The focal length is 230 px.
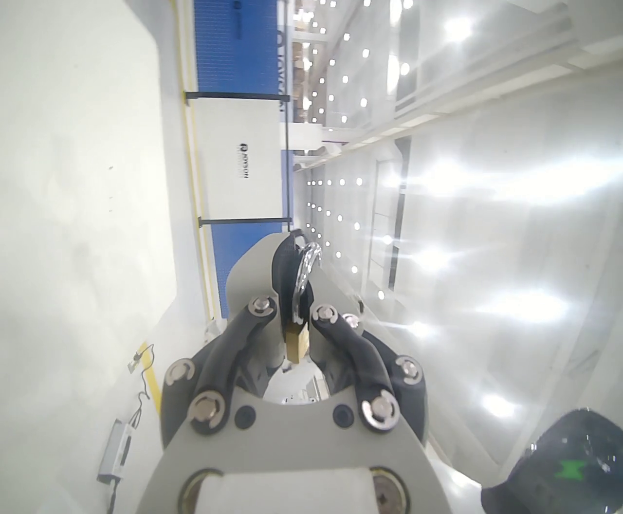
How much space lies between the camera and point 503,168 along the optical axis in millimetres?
3535

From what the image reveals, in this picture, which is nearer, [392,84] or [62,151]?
[62,151]

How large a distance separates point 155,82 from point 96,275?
43.4 cm

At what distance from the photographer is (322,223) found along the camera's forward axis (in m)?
9.204

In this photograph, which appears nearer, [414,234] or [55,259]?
[55,259]

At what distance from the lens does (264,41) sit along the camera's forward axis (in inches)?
96.51

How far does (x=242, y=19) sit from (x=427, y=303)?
569.3cm

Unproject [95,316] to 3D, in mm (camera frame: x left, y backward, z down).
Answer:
(288, -309, 83)

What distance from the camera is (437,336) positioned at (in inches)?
192.35

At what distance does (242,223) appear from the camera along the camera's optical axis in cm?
309.2

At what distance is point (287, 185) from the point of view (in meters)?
2.989

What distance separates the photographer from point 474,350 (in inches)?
162.63

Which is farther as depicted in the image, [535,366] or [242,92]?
[535,366]

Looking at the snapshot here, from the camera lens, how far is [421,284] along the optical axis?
5.257 m

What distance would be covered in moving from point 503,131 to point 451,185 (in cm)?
117.1

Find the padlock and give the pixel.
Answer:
(297, 342)

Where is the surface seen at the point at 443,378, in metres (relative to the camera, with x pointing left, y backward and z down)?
(-2.961, -4.763, 2.577)

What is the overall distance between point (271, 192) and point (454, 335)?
4.438m
